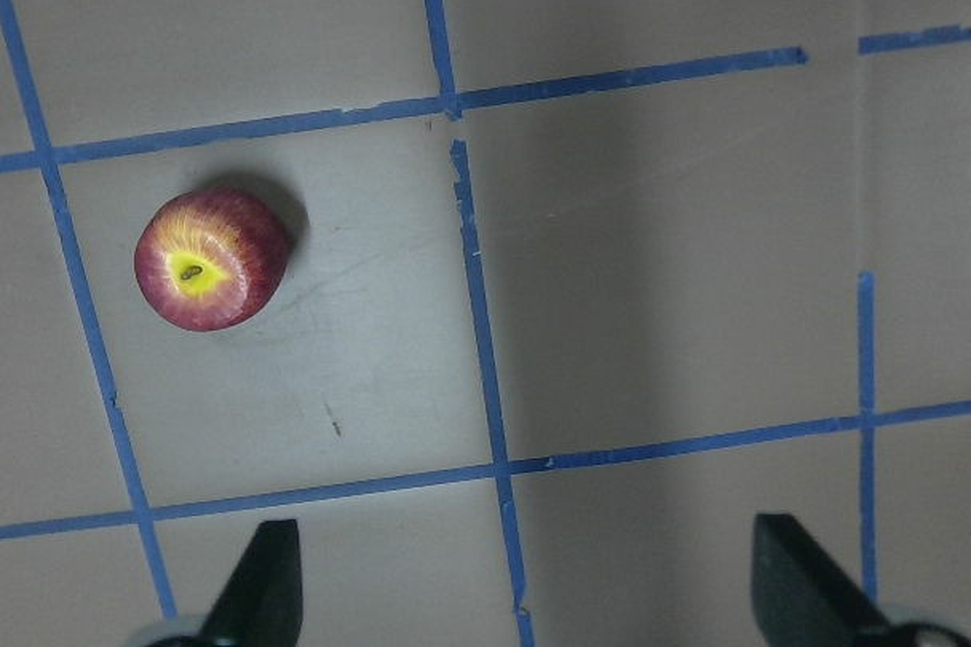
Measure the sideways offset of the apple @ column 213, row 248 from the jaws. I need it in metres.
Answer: 0.146 m left
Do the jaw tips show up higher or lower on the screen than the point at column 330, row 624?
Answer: higher
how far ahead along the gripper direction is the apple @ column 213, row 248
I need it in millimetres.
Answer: about 239 mm
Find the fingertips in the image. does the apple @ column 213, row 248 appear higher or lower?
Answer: higher
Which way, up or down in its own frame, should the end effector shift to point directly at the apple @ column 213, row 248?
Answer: up
